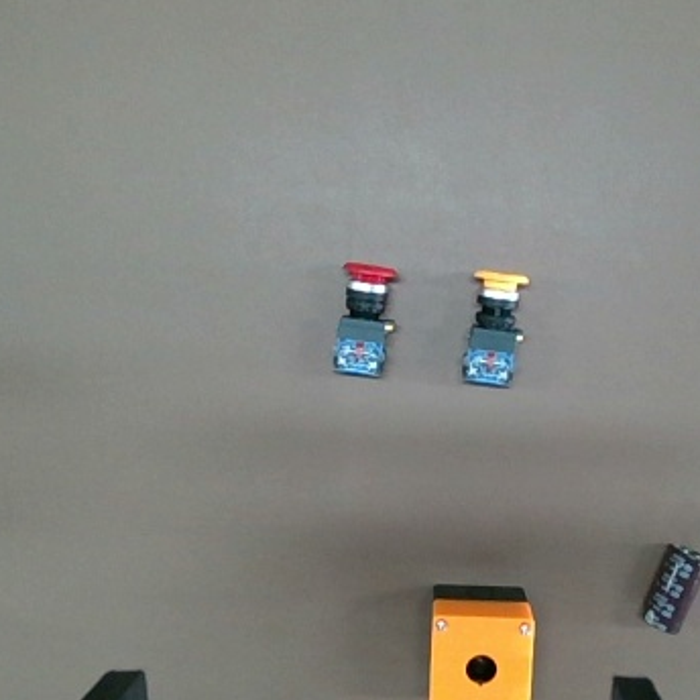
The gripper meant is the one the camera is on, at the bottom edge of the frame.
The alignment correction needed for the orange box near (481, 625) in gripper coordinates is 4.4 centimeters to the right and 13.6 centimeters down.
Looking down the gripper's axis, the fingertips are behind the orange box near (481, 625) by 37.5 centimeters.
